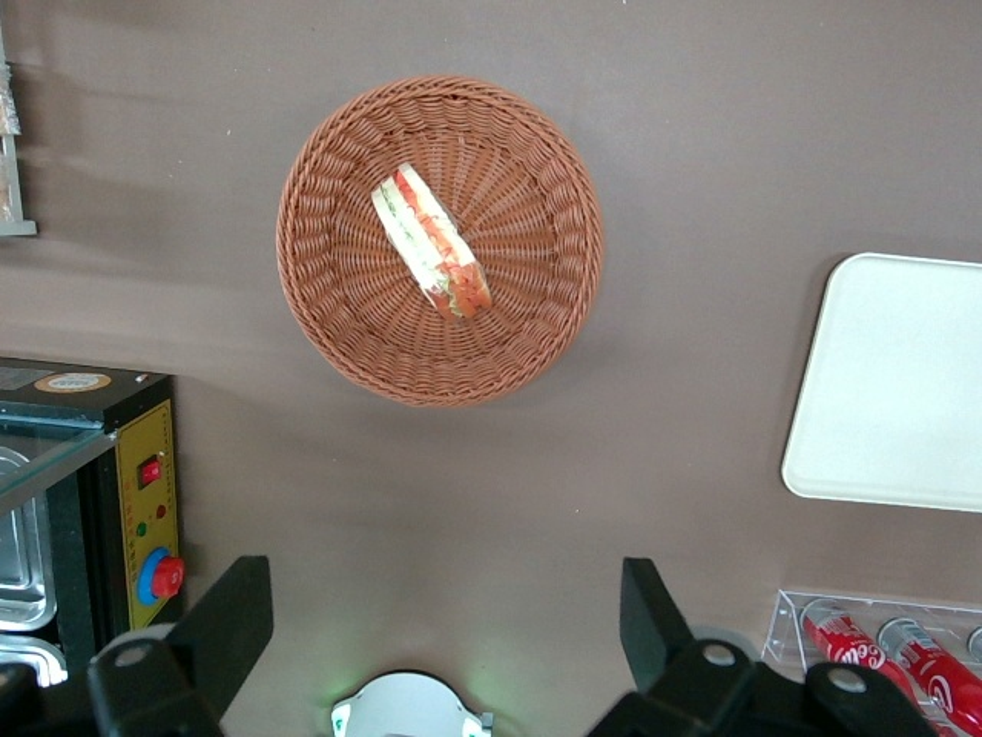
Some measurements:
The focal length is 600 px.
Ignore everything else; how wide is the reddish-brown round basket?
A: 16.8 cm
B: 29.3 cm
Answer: B
